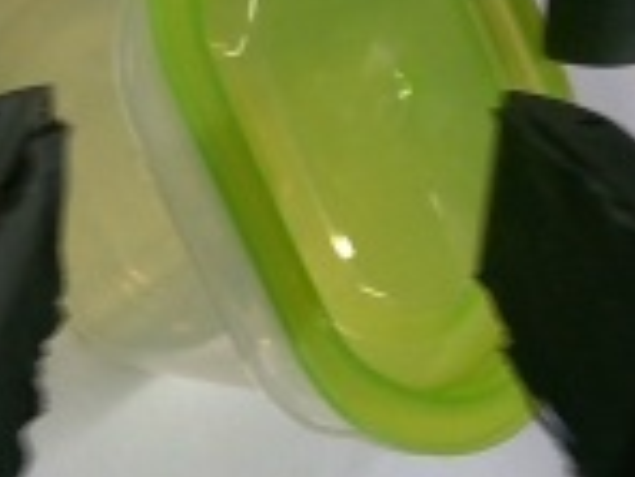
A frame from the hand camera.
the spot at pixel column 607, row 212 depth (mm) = 83
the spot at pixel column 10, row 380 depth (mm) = 82
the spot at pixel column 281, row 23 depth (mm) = 136
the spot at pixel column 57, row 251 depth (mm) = 99
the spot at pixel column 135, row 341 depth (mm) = 167
